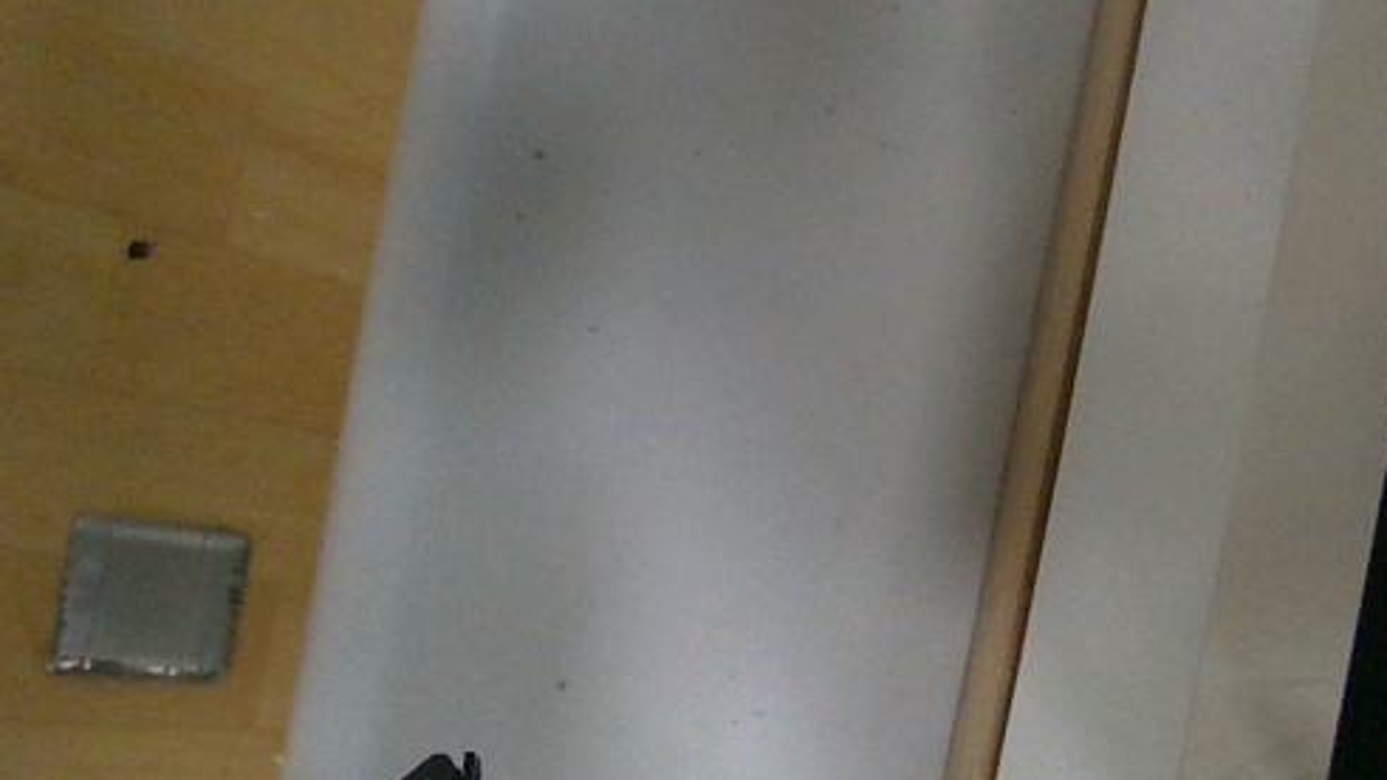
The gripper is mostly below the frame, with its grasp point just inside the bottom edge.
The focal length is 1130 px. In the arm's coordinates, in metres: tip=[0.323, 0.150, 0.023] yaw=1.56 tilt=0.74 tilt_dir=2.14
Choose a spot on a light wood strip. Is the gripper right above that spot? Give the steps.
Light wood strip: at (1032, 524)
Going straight down, the gripper lands at: (370, 532)
Offset right in the picture ≈ 0.171 m
Offset up in the picture ≈ -0.011 m
Picture right, in the arm's axes = (cos(yaw), sin(yaw)) = (cos(1.56), sin(1.56)) = (0.011, 1.000)
Picture up, in the arm's axes = (-sin(yaw), cos(yaw)) = (-1.000, 0.011)
Move = offset right * picture right + offset up * picture up = 0.171 * (0.011, 1.000) + (-0.011) * (-1.000, 0.011) = (0.013, 0.171) m
New position = tip + move = (0.323, 0.150) + (0.013, 0.171) = (0.336, 0.321) m
Distance to move = sqrt(0.013^2 + 0.171^2) = 0.171 m
Lined up (within 0.02 m)? 0.171 >= 0.02, so no
